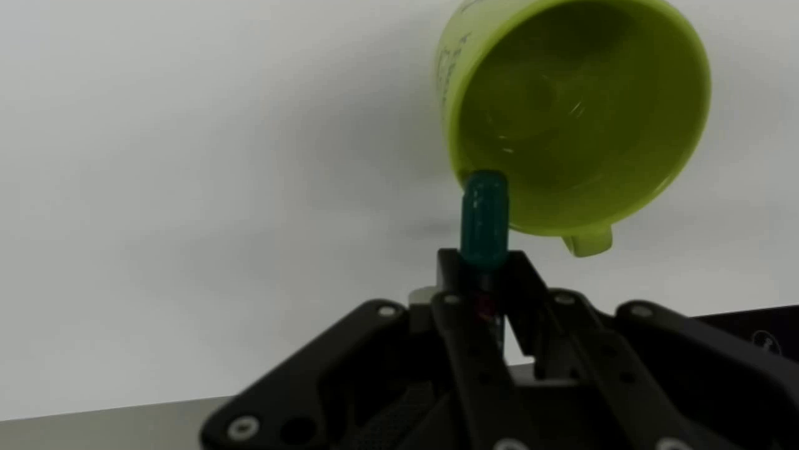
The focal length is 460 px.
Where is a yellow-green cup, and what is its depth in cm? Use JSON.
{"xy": [572, 77], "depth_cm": 21.9}
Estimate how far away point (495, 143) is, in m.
0.237
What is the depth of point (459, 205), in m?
0.283
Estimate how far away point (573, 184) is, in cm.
20.8
